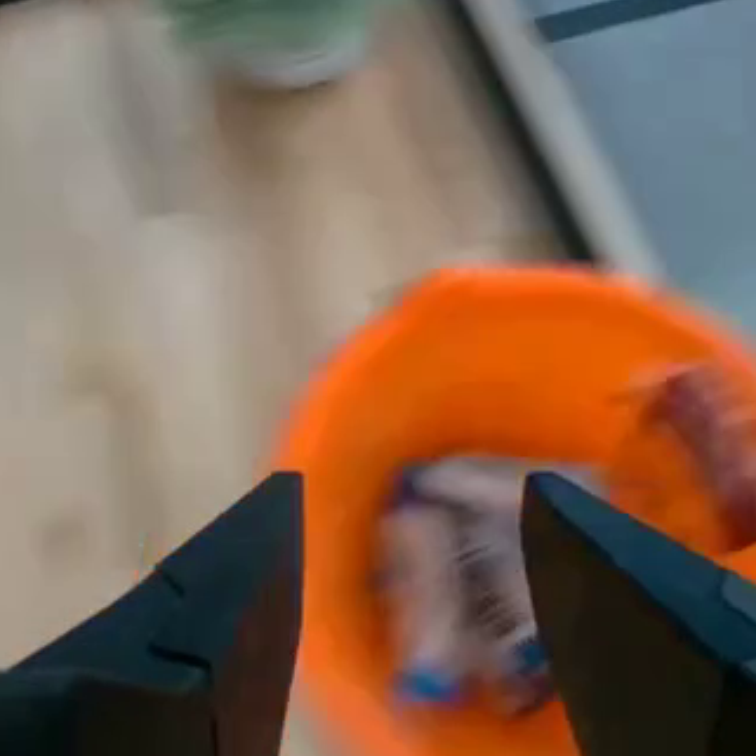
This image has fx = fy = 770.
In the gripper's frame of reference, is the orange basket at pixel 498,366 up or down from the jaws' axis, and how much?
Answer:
0.036m down
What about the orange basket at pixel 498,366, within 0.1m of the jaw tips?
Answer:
No
